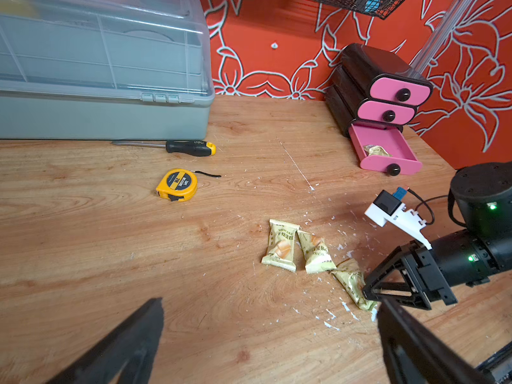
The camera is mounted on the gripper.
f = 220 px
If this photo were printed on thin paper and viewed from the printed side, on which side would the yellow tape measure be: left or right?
left

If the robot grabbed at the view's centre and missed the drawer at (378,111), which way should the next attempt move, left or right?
right

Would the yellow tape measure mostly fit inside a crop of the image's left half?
yes

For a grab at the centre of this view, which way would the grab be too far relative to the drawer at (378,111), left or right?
left

